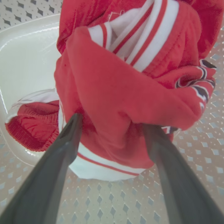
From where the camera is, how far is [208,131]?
0.651 feet

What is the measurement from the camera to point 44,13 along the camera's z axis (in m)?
0.170

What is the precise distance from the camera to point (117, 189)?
0.184 m

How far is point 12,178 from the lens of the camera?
187 millimetres

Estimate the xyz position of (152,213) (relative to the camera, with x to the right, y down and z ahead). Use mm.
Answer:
(40, 101, 152)

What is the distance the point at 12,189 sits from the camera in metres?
0.175

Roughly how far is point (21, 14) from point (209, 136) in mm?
263

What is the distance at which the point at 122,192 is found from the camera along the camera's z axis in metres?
0.180

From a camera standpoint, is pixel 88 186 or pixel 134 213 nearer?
pixel 134 213

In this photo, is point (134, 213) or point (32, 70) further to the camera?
point (32, 70)

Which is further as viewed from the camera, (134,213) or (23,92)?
(23,92)

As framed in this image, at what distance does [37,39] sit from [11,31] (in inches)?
1.23

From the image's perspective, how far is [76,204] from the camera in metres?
0.172

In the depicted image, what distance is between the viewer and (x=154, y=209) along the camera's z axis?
0.156 meters

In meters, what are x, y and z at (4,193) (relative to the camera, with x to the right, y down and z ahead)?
(-0.118, 0.090, 0.169)

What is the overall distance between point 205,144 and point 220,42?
12.3 centimetres

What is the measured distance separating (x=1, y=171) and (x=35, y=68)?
0.138 m

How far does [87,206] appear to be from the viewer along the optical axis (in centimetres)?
16.9

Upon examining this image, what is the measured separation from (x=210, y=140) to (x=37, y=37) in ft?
0.857

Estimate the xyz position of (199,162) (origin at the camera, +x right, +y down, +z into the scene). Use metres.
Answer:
(0.107, 0.061, 0.186)

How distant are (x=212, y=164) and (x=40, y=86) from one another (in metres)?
0.247
